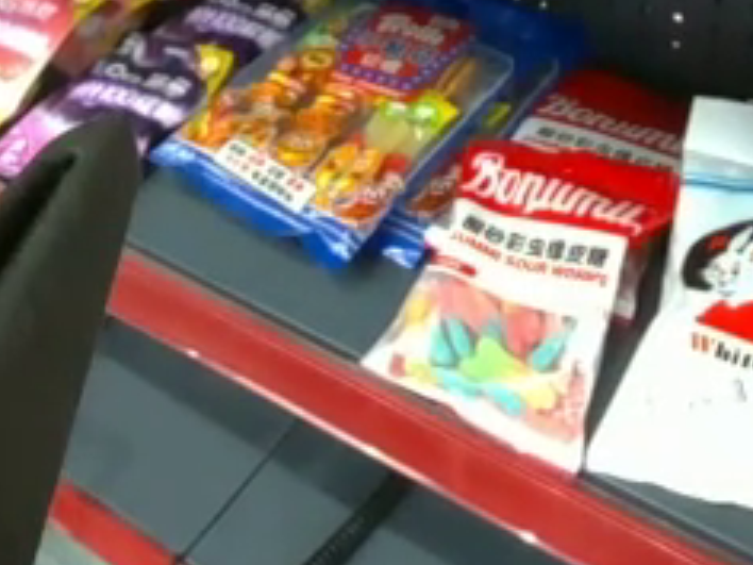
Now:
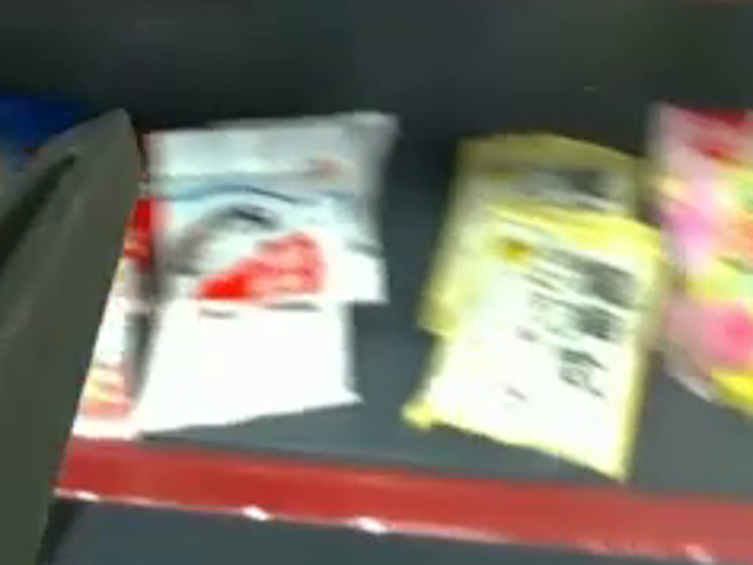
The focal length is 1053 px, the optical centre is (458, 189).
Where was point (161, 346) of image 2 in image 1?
[634, 369]
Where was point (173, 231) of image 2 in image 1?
[688, 224]
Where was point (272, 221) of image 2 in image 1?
out of view
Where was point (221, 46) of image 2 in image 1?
out of view
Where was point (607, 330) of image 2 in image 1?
out of view
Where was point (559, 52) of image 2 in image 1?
out of view
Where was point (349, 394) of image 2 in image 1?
out of view
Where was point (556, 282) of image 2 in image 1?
out of view
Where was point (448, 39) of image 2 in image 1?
out of view
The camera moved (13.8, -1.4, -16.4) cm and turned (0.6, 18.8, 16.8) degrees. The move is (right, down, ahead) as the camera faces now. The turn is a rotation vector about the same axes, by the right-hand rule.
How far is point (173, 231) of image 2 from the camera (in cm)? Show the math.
Same point in image 1: (688, 224)
Lens distortion: small
Without the rotation = (688, 224) rotated by (-0.6, -18.8, -16.8) degrees = (345, 218)
Parallax in x = 345 - 173 = 172 px
Pixels from centre = 345 - 458 = -113 px
Depth = (focal length · move right - pixels from centre · move ahead) / parallax = (1053 · 13.8 - (-113) · (-16.4)) / 172 = (14531.4 - 1853.2) / 172 = 12678.2 / 172 = 73.7 cm
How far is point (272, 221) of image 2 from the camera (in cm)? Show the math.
Same point in image 1: out of view, so can't triangulate
Depth by eye ≈ 73.3 cm
